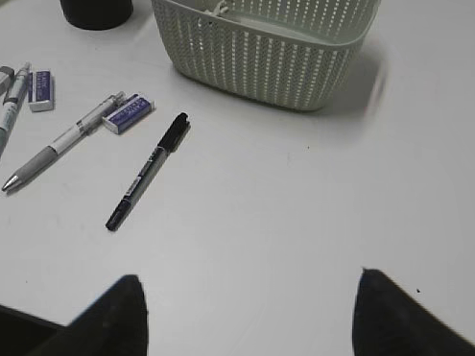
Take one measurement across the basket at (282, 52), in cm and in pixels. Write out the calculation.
Actual size ≈ 17.9 cm
Edges: (169, 54), (354, 54)
Size in the image = 354 − 169 = 185 px
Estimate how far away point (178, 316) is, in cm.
33.8
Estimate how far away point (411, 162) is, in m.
0.436
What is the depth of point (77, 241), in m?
0.367
